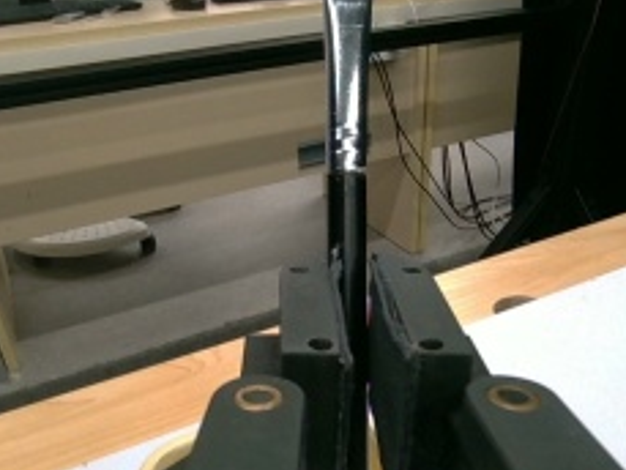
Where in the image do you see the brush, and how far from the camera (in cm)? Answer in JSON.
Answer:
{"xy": [345, 94], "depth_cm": 9.8}

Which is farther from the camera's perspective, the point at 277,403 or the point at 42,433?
the point at 42,433

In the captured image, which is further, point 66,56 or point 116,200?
point 116,200

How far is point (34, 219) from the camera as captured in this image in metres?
1.249

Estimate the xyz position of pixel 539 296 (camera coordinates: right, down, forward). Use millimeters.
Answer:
(186, 51, 492)

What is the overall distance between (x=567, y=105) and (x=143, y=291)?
118.8 centimetres

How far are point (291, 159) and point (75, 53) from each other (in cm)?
55.5

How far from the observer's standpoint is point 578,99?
4.503 feet

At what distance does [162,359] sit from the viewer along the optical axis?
4.558 feet

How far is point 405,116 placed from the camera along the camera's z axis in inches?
63.18

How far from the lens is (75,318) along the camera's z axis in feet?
5.101

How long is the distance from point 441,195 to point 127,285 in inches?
38.48

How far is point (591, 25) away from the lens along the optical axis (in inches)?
51.96

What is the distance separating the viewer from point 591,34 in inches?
51.95

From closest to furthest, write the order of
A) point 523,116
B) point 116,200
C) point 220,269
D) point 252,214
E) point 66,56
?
point 66,56 < point 116,200 < point 523,116 < point 220,269 < point 252,214

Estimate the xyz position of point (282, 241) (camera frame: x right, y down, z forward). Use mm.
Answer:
(-98, 24, 1899)

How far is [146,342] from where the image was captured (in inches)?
56.92

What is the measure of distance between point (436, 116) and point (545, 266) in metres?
1.156
